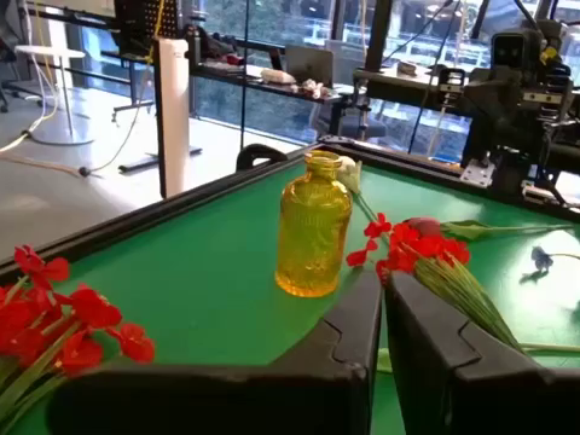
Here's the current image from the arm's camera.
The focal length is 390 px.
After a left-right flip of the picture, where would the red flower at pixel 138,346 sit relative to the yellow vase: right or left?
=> right
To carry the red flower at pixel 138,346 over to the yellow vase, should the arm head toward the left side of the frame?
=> no
